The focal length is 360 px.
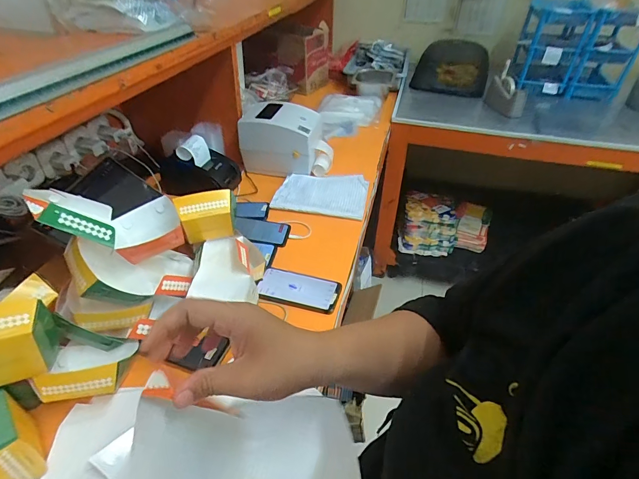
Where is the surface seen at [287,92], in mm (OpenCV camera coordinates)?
(-136, -623, 1527)

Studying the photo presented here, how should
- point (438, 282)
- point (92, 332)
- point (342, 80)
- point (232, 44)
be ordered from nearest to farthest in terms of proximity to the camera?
point (92, 332), point (232, 44), point (342, 80), point (438, 282)

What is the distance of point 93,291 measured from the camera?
1.749 feet

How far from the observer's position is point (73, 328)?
1.786ft

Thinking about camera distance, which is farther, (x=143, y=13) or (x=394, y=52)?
(x=394, y=52)

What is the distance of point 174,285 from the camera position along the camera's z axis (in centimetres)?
64.0

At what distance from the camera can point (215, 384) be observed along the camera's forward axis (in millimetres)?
263

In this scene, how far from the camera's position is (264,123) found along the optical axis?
986 mm

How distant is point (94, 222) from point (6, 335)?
7.59 inches

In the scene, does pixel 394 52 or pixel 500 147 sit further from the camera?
pixel 394 52

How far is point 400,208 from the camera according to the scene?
1.84 m

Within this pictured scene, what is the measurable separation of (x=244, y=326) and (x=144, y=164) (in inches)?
33.33

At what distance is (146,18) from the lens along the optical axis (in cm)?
72.3

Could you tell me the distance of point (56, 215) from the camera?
52.5 cm

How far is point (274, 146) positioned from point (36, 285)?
665 millimetres

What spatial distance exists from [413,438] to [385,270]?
5.229ft

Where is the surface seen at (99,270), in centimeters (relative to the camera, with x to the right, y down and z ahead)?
(-37.7, 5.3, 61.7)

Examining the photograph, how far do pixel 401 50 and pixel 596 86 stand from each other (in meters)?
0.97

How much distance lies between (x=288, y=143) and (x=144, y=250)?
55.8 cm

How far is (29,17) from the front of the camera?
69.3 centimetres

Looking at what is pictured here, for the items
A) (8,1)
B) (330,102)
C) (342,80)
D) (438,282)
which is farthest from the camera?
(438,282)

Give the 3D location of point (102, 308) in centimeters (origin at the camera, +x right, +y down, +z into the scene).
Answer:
(-34.6, 11.0, 57.6)
